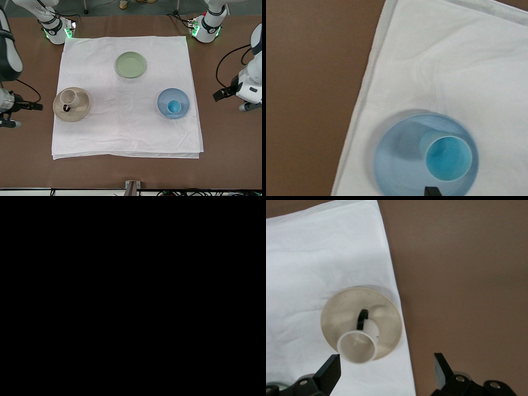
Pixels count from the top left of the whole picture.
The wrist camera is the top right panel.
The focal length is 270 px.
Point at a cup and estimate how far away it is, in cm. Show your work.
Location: (448, 159)
Edges: (425, 163), (468, 144)
Span in the image = sqrt((468 - 425)**2 + (163 - 144)**2) = 47 px
Physical span ~ 8.7 cm
Distance from the camera = focal length * physical span / span in the image = 270 * 8.7 / 47 = 50.0 cm
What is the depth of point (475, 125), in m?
0.511
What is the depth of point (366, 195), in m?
0.534
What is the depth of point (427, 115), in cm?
50.2
